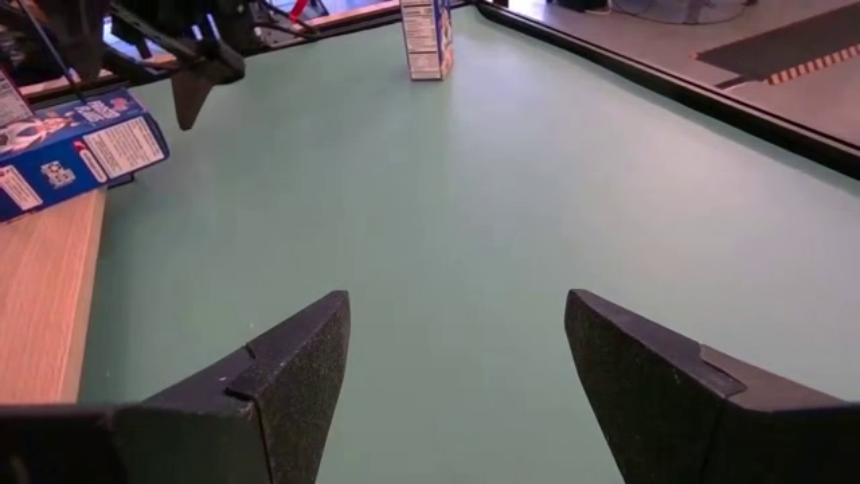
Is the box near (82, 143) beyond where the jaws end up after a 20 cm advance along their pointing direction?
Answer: Yes.
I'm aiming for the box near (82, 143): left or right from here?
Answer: Left.
